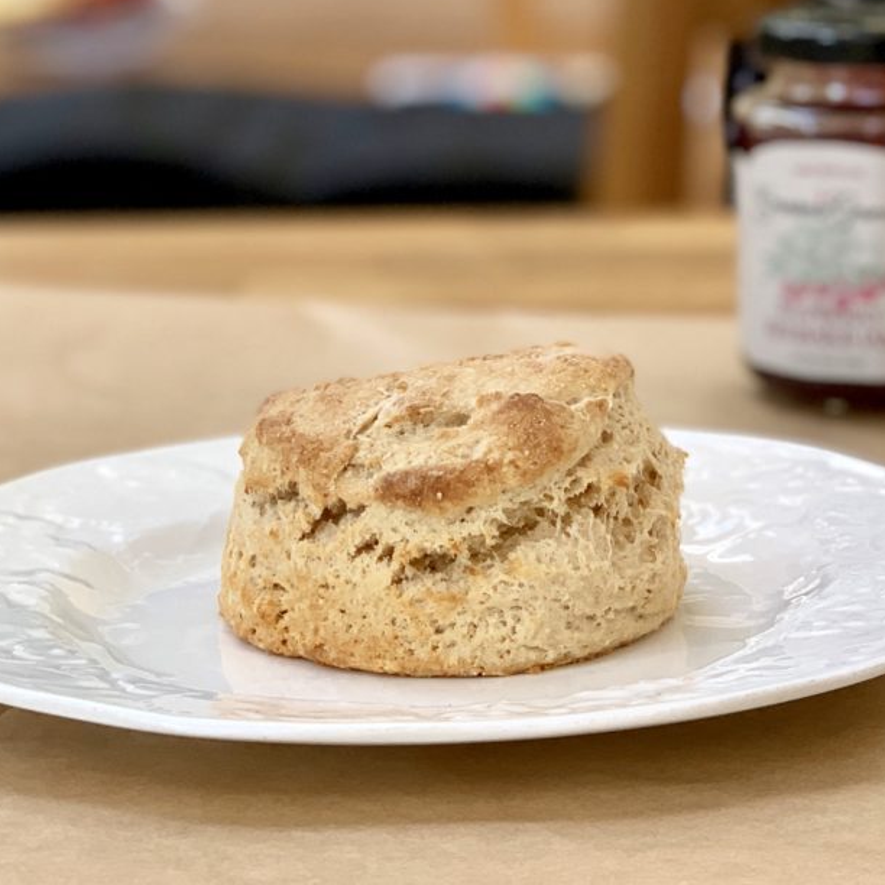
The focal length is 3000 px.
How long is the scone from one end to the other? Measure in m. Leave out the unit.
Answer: 0.078
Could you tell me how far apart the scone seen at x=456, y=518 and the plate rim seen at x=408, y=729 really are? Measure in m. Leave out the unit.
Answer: 0.055
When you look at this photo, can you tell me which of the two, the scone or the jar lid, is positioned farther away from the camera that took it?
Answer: jar lid
